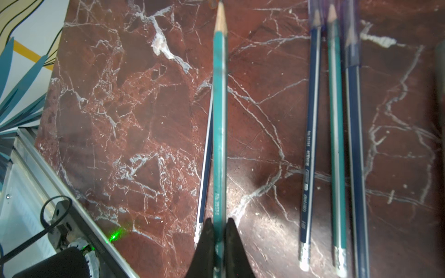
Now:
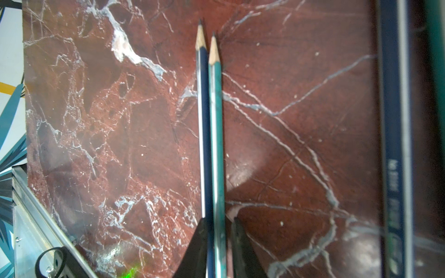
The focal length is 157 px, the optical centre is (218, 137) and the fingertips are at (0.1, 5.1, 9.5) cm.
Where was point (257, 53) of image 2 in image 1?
[251, 67]
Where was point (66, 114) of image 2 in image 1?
[96, 86]
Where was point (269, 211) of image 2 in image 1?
[246, 162]
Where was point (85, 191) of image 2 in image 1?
[102, 150]
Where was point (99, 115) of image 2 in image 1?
[130, 91]
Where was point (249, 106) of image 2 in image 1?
[242, 97]
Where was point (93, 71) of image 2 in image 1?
[131, 58]
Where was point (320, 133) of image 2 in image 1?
[279, 116]
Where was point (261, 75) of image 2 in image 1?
[251, 80]
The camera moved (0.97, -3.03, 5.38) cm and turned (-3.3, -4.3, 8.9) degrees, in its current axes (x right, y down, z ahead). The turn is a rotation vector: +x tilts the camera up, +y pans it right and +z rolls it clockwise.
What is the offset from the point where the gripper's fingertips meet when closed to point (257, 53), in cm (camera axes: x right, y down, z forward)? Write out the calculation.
Same point in image 1: (251, 67)
Lens distortion: small
Corrected for the turn = (251, 67) rotated by (3.3, 4.3, -8.9) degrees = (252, 49)
Shift in x = 252 − 257 = -5 px, too small to triangulate
Depth by eye ≈ 8.2 cm
Right of the camera ≈ 2.0 cm
Down from the camera ≈ -4.1 cm
Offset = (right, down, depth) − fingertips = (2.0, -4.1, 8.2) − (0.1, 5.1, 9.5) = (1.9, -9.2, -1.3) cm
Between the fingers? no
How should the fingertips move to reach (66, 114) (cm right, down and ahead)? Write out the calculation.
Same point in image 1: (96, 86)
Lens distortion: small
Corrected for the turn = (96, 86) rotated by (3.3, 4.3, -8.9) degrees = (105, 97)
Shift in x = 105 − 66 = 39 px
Pixels from centre = 105 − 218 = -113 px
Depth = (focal length × move right − pixels from centre × move ahead) / shift = (157 × 0.97 − (-113) × 5.38) / 39 = (152.29 − (-607.94)) / 39 = 760.23 / 39 = 19.5 cm
Right of the camera ≈ -19.1 cm
Down from the camera ≈ -2.6 cm
Offset = (right, down, depth) − fingertips = (-19.1, -2.6, 19.5) − (0.1, 5.1, 9.5) = (-19.2, -7.7, 10.0) cm
Between the fingers? no
